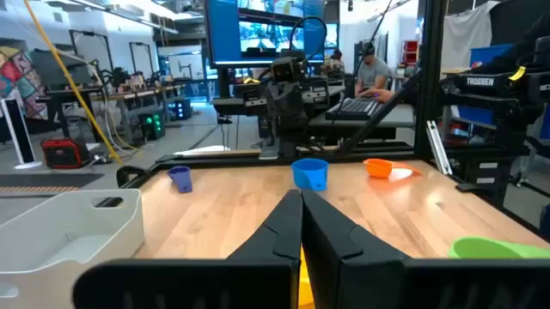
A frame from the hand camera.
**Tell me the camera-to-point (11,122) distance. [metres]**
About 3.38 m

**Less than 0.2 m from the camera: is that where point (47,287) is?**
Nope

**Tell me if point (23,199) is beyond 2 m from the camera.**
Yep

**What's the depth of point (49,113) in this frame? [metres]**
About 3.63 m

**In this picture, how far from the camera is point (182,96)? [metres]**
About 4.83 m

